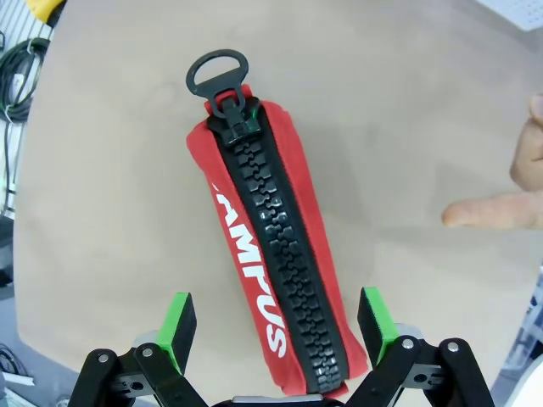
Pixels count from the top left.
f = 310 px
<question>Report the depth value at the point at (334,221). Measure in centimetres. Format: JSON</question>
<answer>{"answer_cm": 25.3}</answer>
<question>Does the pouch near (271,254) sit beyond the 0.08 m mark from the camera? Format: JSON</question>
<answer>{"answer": true}</answer>
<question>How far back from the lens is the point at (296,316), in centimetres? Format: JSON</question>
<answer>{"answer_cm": 15.5}</answer>
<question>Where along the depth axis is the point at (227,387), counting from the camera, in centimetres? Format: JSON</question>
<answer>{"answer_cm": 26.8}</answer>
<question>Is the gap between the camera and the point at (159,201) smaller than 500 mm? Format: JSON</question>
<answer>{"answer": true}</answer>
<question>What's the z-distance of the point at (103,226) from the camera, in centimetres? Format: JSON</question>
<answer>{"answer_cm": 25.3}</answer>
